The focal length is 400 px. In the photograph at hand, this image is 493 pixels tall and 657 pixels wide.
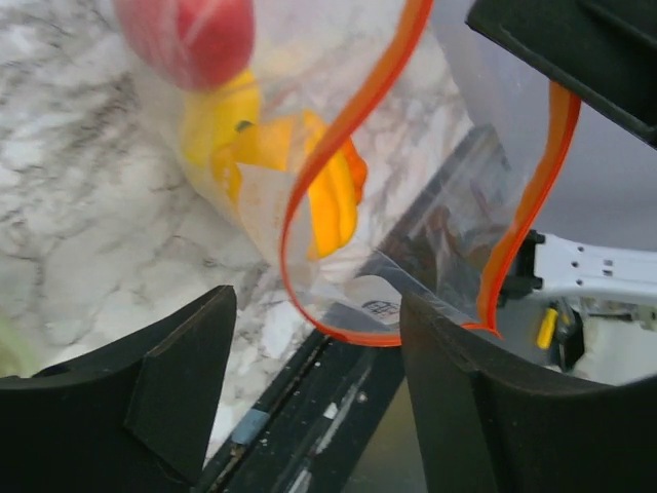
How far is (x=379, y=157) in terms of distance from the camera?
0.491 metres

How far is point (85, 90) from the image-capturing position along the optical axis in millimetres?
284

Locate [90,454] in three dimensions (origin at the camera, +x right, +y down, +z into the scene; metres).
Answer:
(-0.038, 0.032, 0.063)

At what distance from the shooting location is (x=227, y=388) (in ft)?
1.135

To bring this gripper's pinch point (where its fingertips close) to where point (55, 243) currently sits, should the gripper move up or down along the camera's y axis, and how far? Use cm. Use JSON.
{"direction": "up", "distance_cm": 2.4}

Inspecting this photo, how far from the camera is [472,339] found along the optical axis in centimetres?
9.6

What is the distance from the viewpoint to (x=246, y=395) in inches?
14.12

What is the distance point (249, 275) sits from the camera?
0.366 metres

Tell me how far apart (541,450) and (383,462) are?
1.535 feet

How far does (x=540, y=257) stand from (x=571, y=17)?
1.007ft

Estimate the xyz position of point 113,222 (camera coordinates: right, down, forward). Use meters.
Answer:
(-0.159, -0.021, 0.292)

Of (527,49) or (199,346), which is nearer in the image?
(199,346)

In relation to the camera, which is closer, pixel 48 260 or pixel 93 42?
pixel 48 260

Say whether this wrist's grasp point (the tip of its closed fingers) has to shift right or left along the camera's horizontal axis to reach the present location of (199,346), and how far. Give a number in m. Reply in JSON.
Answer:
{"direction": "left", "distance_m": 0.030}

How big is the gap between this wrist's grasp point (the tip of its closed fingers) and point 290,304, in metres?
0.249

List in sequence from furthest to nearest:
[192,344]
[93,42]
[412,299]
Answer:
[93,42] → [412,299] → [192,344]

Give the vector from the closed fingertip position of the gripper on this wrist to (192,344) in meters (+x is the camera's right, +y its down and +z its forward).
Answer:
(-0.030, 0.006, -0.044)

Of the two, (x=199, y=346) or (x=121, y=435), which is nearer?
(x=121, y=435)

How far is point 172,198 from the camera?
322 millimetres

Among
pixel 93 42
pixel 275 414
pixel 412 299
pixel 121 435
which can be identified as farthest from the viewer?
pixel 275 414

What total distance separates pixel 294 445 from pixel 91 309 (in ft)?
0.742

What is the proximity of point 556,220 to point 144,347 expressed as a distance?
768 millimetres

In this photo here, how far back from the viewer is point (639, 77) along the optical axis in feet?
0.456

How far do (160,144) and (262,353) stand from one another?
20.0 cm

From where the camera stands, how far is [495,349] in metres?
0.090

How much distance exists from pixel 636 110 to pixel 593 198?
60.4cm

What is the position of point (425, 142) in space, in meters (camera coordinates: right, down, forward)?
(0.131, -0.151, 0.557)
